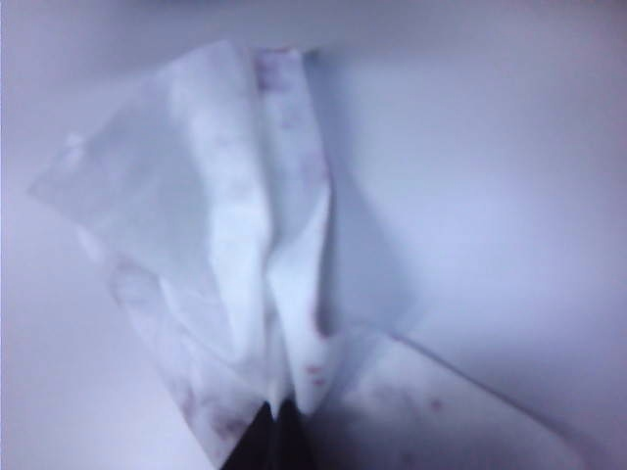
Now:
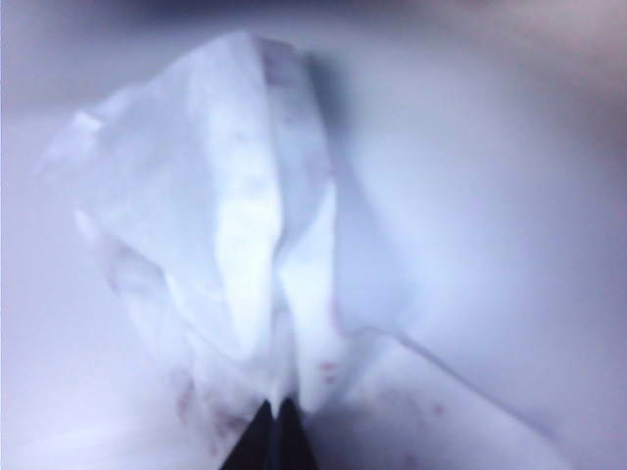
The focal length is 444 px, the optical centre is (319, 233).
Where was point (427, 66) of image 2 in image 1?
[484, 19]
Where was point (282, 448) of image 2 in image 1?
on the gripper
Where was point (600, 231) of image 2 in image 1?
out of view
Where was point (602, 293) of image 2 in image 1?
out of view
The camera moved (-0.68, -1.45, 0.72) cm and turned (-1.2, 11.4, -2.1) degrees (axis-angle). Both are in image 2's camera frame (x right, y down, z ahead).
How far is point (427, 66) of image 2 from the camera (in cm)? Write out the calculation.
In image 1: (484, 19)
Lens distortion: small
With the camera's turn undone = (484, 19) rotated by (1.2, -11.4, 2.1) degrees = (398, 24)
Disparity in y = 24 − 66 = -42 px
Pixels from centre = 24 − 233 = -209 px
Depth = (focal length × move down − pixels from centre × move ahead) / disparity = (444 × (-1.45) − (-209) × 0.72) / (-42) = (-643.8 − (-150.48)) / (-42) = -493.32 / (-42) = 11.7 cm
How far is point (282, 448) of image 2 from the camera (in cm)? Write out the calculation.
In image 1: it moves with the camera, so can't triangulate
Depth ≈ 8.1 cm
